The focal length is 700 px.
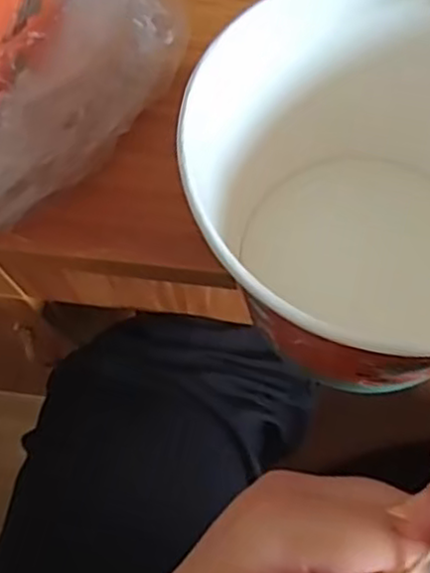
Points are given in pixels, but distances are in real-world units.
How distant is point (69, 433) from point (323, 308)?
212 millimetres

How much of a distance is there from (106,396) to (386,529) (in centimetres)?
33.2

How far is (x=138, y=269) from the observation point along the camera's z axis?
435 mm

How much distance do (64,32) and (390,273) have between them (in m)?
0.21

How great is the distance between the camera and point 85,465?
50.4 centimetres

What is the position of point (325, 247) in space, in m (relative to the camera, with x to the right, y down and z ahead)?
(0.062, -0.022, 0.388)

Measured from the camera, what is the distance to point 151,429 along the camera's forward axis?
50.7 centimetres

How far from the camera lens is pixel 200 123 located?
26.5 cm

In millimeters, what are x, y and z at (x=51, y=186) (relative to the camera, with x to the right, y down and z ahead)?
(-89, -55, 386)

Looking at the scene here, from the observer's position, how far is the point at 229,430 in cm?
51.2

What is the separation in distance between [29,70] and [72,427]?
25.7cm

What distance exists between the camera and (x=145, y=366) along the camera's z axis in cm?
50.7

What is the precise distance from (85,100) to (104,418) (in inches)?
9.14

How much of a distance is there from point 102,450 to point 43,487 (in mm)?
44

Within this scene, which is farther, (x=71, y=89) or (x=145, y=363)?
(x=145, y=363)

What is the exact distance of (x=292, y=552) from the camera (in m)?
0.21

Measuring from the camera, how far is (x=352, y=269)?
389mm

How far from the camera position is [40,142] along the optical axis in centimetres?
36.8

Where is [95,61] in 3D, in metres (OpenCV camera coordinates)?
(-0.063, -0.119, 0.363)
